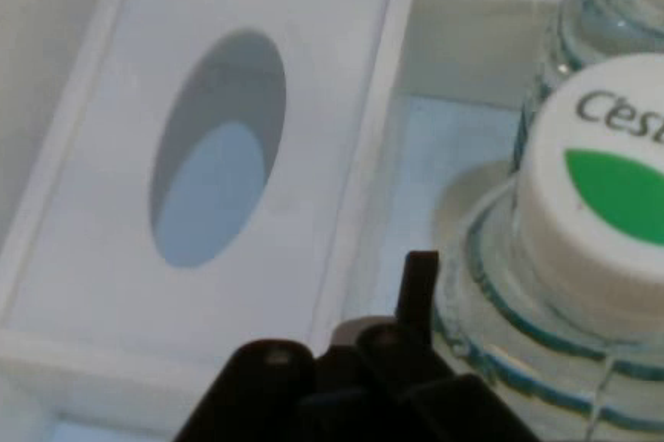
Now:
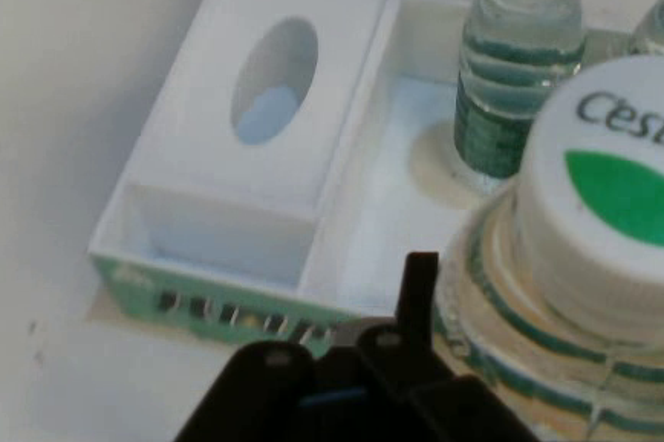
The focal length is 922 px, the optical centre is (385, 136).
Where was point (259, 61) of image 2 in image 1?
[196, 102]
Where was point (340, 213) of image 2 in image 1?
hidden
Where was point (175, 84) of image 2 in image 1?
[54, 165]
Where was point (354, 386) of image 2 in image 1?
on the gripper
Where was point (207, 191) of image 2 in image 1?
[115, 363]
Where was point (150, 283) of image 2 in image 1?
out of view
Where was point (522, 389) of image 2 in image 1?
moved
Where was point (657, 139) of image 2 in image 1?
moved
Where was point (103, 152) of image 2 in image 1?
out of view
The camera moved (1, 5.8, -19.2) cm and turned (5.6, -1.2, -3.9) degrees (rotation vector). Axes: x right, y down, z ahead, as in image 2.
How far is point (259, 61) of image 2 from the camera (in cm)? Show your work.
Same point in image 1: (196, 102)
Lens distortion: small
Corrected for the turn = (196, 102) rotated by (-5.6, 1.2, 3.9) degrees = (216, 180)
Parallax in y = 180 - 61 = 119 px
Pixels from centre = 180 - 136 = 44 px
Depth = (focal length * move down - pixels from centre * move ahead) / parallax = (922 * 5.8 - 44 * (-19.2)) / 119 = (5347.6 - (-844.8)) / 119 = 6192.4 / 119 = 52.0 cm
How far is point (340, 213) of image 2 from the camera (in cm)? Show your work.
Same point in image 1: hidden, so can't triangulate
Depth ~ 47.2 cm
